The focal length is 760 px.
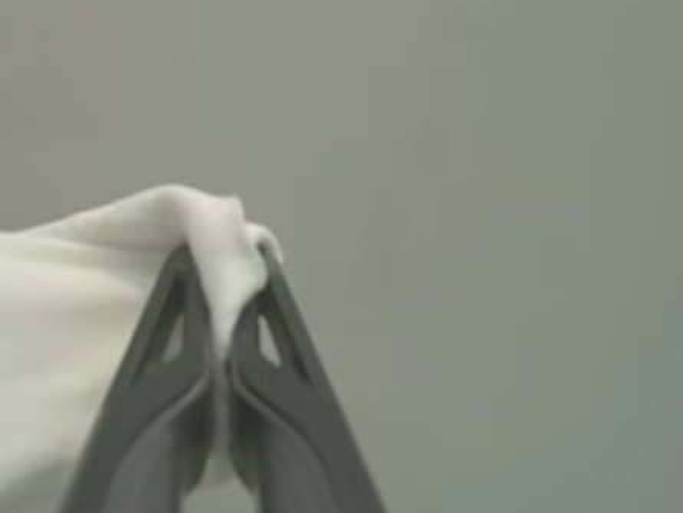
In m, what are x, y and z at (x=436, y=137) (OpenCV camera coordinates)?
(0.040, -0.051, 0.334)

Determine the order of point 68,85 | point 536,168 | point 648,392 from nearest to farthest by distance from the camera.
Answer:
point 68,85
point 536,168
point 648,392

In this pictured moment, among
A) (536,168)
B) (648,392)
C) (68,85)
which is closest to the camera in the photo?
(68,85)

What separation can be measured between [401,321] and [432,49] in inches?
4.97

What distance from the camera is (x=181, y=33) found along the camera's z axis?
0.988 ft

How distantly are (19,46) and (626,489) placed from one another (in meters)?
0.37

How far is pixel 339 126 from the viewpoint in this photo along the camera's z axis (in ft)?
1.07

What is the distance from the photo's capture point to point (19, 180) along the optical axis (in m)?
0.31

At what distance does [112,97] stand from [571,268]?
22.0 centimetres

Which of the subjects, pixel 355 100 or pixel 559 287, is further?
pixel 559 287

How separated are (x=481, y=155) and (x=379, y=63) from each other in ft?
0.20

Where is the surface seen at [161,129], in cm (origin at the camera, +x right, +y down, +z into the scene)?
(-7.7, -5.5, 31.5)

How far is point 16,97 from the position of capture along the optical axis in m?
0.30

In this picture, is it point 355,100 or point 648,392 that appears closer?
point 355,100

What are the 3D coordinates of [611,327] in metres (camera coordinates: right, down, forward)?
(0.124, 0.032, 0.385)

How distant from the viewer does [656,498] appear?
17.20 inches

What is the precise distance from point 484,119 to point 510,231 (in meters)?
0.05

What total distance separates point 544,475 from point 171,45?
287mm

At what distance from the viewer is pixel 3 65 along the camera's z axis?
0.29 meters

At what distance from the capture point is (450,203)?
347 millimetres

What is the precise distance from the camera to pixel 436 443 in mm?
400

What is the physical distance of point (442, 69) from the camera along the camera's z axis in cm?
32.2
